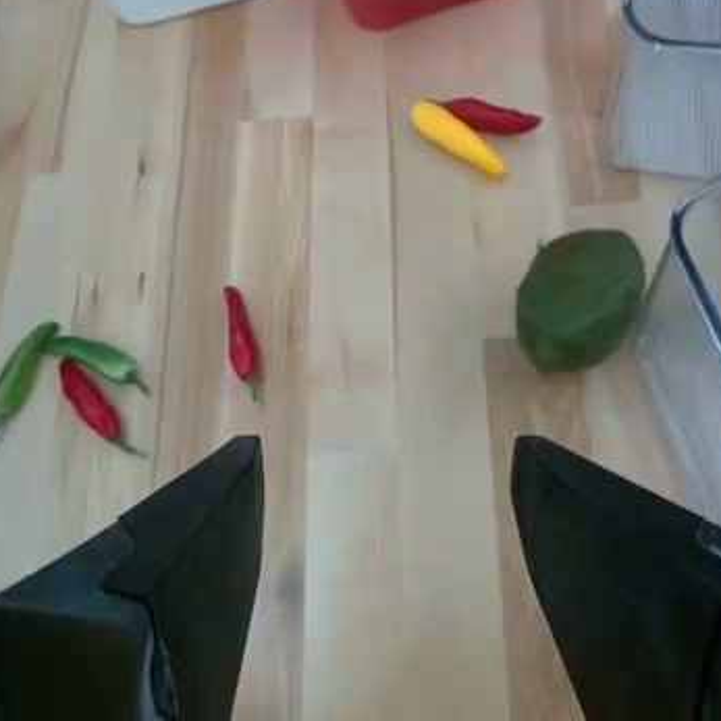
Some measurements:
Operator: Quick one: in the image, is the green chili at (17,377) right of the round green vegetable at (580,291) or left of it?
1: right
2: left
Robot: 2: left
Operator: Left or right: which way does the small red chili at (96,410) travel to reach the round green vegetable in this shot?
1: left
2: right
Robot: 2: right
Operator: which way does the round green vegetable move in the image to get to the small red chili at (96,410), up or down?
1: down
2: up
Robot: 1: down
